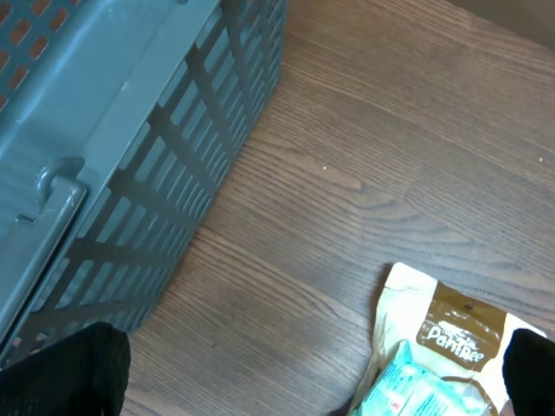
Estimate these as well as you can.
**Question:** Tell me whether the point at <77, 201> is closer to the camera than the point at <266, 121>. True or false?
**Answer:** true

**Question:** How far from the camera would you say the point at <421, 373> is in centimetres? Tell me briefly.
**Answer:** Estimated at 32.0 centimeters.

**Question:** farther from camera: the point at <421, 244> or the point at <435, 342>? Tell me briefly.
**Answer:** The point at <421, 244>.

**Question:** In this picture, how far from the camera is the point at <260, 250> in centimetres? Tell me briefly.
**Answer:** Around 41.1 centimeters.

**Question:** Tell me the distance between the camera and the point at <479, 195>. I need it in centimetres. Answer in a sentence.
**Answer:** The camera is 40.5 centimeters from the point at <479, 195>.

